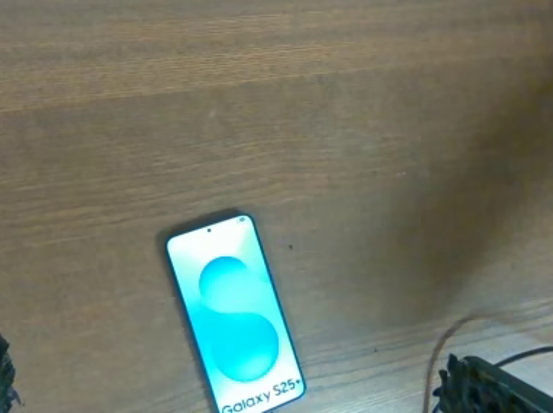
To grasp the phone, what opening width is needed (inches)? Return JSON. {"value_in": 2.9}
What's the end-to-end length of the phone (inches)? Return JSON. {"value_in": 6.1}
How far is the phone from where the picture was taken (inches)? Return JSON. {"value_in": 14.8}
